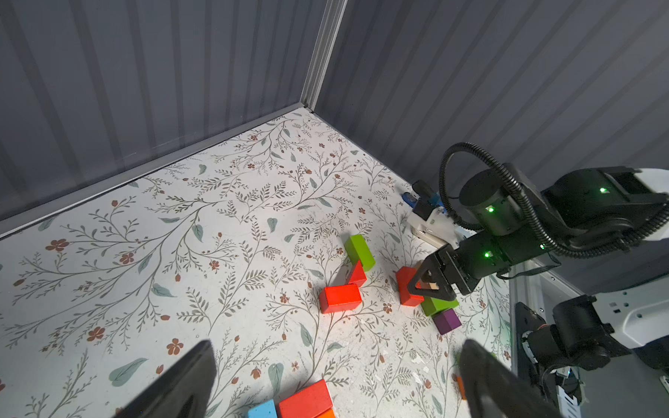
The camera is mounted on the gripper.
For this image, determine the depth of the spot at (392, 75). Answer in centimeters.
approximately 66 cm

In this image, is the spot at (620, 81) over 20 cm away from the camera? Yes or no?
yes

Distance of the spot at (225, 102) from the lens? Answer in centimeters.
approximately 54 cm

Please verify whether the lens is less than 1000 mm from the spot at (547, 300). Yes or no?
yes

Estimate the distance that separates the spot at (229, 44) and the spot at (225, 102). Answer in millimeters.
approximately 111 mm

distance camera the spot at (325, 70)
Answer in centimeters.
approximately 74 cm

